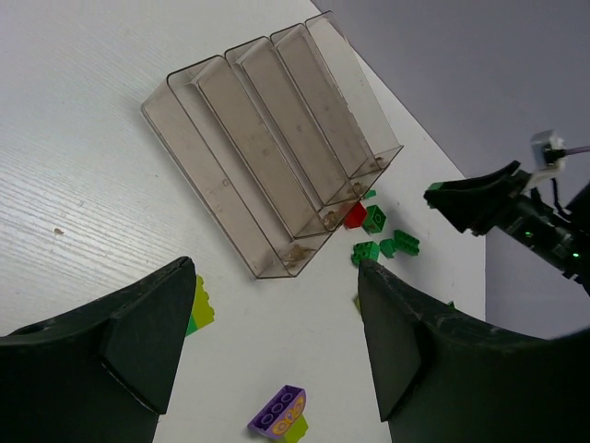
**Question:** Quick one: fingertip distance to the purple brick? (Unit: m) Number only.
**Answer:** 0.297

